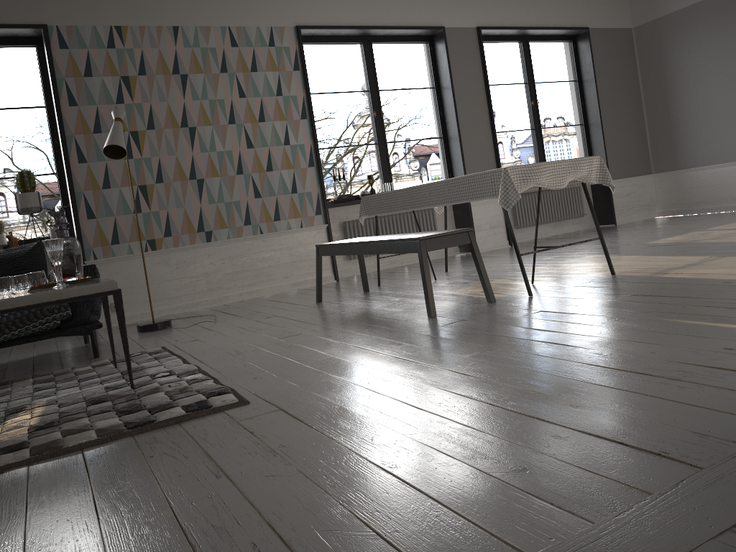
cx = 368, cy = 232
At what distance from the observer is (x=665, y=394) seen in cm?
179

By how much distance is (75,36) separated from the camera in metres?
5.49

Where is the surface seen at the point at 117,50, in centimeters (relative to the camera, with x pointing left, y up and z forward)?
(222, 161, 564)

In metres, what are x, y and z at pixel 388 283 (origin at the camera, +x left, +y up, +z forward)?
(-0.18, -0.45, 5.61)

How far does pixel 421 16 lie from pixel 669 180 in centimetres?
414

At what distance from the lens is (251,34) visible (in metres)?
6.22

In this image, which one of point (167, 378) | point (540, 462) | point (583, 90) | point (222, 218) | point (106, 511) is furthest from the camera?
point (583, 90)

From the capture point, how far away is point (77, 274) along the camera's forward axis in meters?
3.20

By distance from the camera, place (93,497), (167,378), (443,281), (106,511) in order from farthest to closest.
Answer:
(443,281)
(167,378)
(93,497)
(106,511)

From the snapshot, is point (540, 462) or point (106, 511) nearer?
point (540, 462)

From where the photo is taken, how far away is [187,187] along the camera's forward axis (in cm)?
587

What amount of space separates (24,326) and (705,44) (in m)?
8.00

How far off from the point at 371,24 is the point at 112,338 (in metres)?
4.66

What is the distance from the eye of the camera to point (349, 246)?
14.6 ft

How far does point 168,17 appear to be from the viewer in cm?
586

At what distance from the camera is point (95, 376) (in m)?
3.27

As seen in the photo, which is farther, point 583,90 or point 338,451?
point 583,90

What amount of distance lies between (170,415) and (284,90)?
4588 millimetres

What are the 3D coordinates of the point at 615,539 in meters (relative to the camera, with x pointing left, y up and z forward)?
(-0.43, -0.53, 1.11)

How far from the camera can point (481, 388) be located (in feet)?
6.90

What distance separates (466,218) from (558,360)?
5111 millimetres

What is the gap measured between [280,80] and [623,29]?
5085mm

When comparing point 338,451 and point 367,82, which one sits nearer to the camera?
point 338,451
